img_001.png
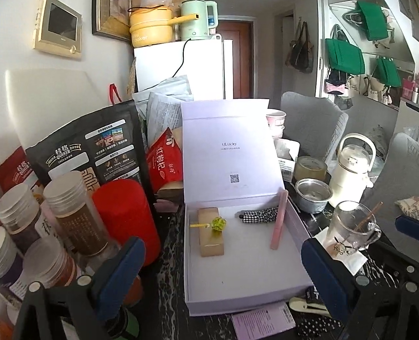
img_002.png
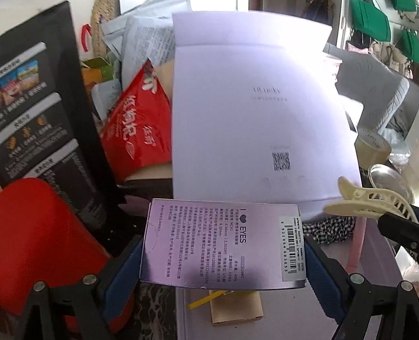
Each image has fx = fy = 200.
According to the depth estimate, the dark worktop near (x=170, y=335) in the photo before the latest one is 22.3 cm from the camera.
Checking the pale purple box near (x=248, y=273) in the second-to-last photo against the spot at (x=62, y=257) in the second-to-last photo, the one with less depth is the spot at (x=62, y=257) in the second-to-last photo.
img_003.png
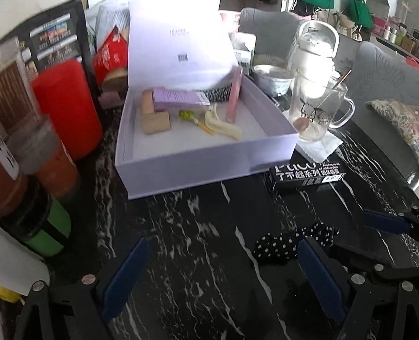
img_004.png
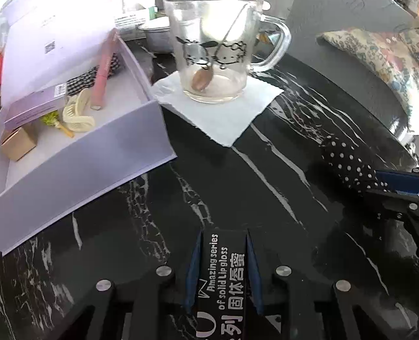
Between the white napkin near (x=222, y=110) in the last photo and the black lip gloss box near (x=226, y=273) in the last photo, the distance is 14.7 cm.
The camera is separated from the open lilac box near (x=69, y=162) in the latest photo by 10.8 cm.
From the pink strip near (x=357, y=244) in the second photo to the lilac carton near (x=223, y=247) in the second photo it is 17.0 cm.
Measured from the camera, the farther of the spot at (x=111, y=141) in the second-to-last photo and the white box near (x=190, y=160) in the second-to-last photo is the spot at (x=111, y=141) in the second-to-last photo.
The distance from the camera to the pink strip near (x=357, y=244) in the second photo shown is 16.1 cm.
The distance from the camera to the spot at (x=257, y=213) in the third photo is 22.1 cm.
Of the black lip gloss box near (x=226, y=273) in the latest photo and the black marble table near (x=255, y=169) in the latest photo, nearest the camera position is the black lip gloss box.
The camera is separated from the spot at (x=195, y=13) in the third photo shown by 38.1 cm.
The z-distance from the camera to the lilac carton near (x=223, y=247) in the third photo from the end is 9.6 cm.
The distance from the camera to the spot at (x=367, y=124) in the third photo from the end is 41.6 cm.
